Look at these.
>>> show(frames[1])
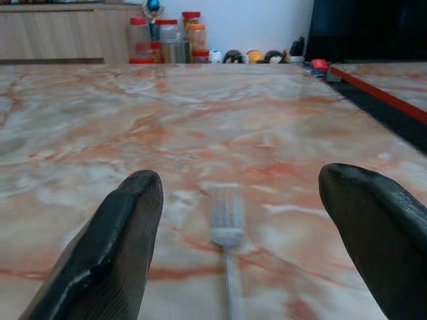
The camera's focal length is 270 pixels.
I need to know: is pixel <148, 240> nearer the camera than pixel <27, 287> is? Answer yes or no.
yes

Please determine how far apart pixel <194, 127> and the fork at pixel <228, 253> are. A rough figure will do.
Close to 9 inches.

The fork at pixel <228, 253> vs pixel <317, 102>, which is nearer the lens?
The fork at pixel <228, 253> is nearer the lens.

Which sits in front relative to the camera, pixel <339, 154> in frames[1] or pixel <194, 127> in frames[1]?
Pretty sure it's pixel <339, 154> in frames[1].

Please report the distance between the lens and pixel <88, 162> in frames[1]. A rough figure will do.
Close to 12 inches.

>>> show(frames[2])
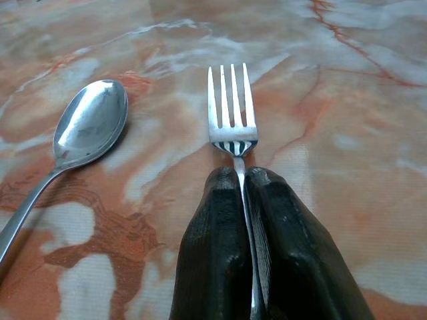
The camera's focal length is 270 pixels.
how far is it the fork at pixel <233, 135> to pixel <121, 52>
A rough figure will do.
The distance is about 6 inches.

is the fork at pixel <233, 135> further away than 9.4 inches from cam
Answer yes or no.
no

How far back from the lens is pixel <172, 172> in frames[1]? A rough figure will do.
Its depth is about 11 inches.

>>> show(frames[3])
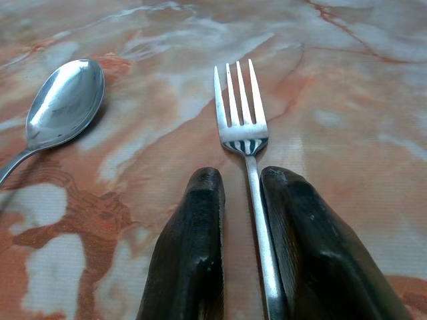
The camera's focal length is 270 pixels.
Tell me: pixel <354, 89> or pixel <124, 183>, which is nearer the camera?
It's pixel <124, 183>.

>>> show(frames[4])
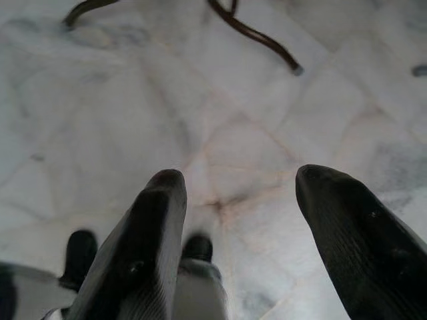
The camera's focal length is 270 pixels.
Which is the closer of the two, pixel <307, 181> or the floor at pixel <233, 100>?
That would be pixel <307, 181>.

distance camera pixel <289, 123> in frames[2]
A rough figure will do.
Looks like 6 inches.

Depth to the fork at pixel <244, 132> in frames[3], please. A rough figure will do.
5 inches, roughly.

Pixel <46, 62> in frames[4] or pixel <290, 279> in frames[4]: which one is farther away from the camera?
My answer is pixel <46, 62> in frames[4].

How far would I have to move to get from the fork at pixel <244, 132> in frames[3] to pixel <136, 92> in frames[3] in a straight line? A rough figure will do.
3 inches

